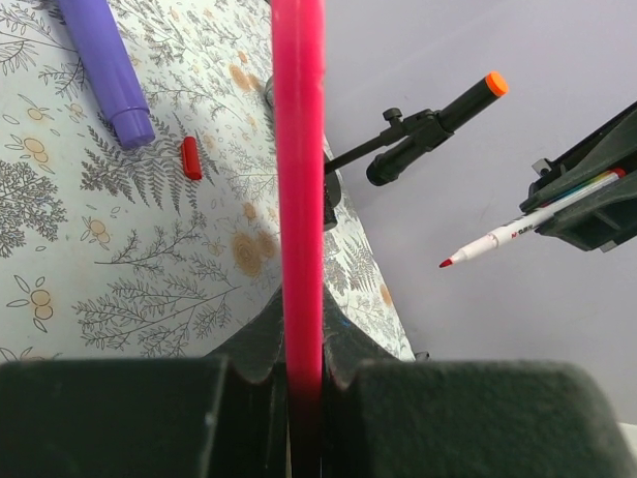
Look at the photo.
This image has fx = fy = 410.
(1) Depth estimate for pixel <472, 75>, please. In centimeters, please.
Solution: ~68.6 cm.
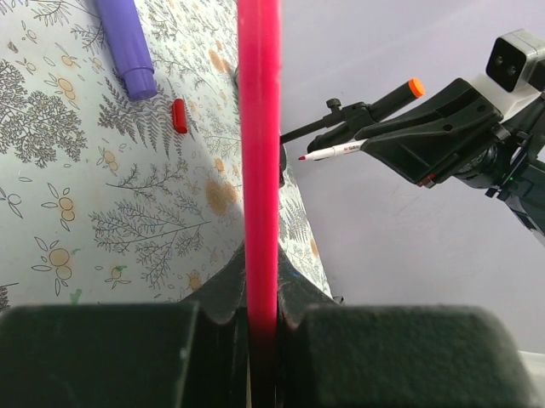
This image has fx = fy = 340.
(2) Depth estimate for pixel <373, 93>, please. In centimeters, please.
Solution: ~73.0 cm.
